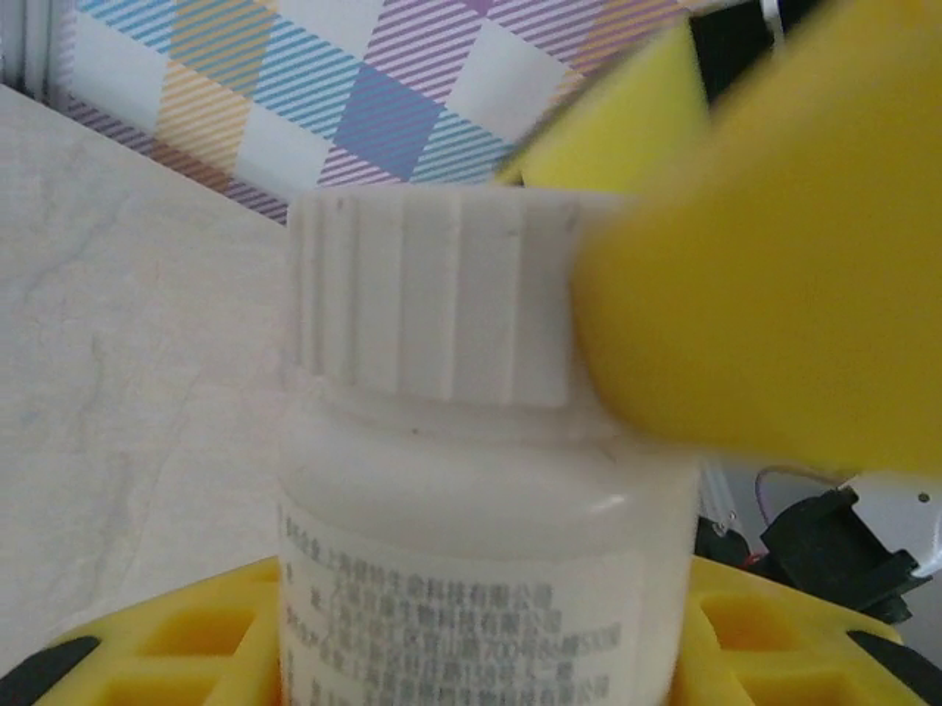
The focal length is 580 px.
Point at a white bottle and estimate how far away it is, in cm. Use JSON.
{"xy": [486, 543], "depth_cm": 4.8}
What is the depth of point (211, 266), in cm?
48.9
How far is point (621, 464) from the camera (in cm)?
5.1
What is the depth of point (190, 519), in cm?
32.6
